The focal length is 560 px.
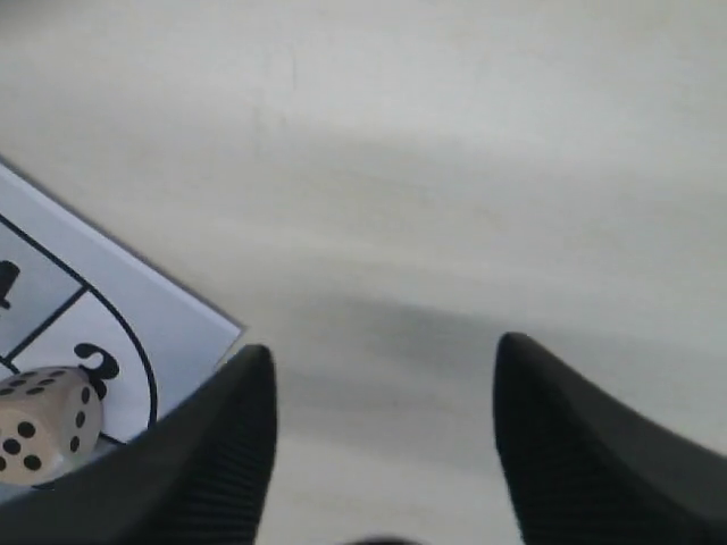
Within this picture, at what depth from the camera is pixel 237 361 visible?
10.6cm

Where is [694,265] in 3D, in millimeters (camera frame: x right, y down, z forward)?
(111, 5, 190)

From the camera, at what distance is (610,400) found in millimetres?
87

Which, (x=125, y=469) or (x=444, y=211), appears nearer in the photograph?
(x=125, y=469)

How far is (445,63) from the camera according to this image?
7.06 inches

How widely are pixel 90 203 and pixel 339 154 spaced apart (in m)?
0.085

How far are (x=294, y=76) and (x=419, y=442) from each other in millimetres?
136

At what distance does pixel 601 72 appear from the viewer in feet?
0.587

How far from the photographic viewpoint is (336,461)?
208mm

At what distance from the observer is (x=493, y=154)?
18.4cm

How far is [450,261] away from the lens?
0.192m

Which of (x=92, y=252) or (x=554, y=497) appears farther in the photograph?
(x=92, y=252)

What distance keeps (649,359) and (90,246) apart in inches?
7.71

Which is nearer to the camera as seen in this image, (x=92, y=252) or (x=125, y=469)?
(x=125, y=469)

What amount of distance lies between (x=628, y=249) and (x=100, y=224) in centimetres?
17.8

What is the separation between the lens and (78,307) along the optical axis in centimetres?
19.6

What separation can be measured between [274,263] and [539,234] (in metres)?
0.090

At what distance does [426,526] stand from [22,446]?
14.2 cm

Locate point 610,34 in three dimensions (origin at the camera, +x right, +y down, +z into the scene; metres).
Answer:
(0.077, -0.068, 0.177)

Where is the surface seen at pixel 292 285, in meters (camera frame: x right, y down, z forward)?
(-0.024, 0.012, 0.194)

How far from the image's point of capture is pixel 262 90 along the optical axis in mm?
182
